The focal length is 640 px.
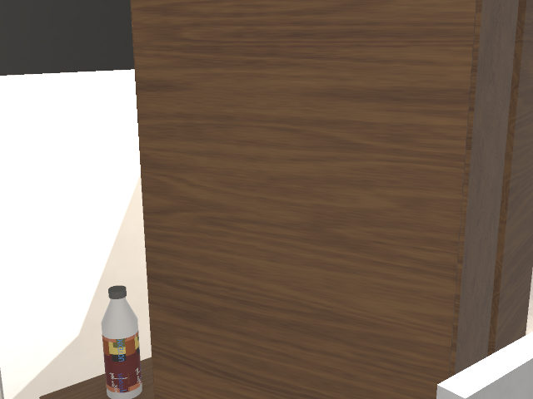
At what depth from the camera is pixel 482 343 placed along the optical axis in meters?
0.858

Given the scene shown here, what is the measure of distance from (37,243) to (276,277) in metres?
0.683

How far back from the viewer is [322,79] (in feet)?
2.256

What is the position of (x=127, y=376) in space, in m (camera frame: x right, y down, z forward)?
(-0.241, 0.307, 1.100)

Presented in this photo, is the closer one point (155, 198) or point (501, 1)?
point (501, 1)

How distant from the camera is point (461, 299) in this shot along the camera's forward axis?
0.683m

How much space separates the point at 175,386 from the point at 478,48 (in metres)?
0.602

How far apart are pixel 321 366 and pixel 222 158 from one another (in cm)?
28.1

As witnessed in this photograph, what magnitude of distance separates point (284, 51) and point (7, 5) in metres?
3.056

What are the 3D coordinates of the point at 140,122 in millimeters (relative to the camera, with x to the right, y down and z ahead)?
(-163, -99, 823)

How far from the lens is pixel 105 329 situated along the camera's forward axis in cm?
108.1

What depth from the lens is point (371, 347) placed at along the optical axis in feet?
2.407

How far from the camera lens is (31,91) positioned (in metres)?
1.205

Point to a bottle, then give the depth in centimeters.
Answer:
(121, 347), 108.3 centimeters

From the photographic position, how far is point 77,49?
378.6 centimetres

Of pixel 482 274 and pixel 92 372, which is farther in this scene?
pixel 92 372

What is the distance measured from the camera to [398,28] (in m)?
0.636

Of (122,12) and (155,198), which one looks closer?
(155,198)
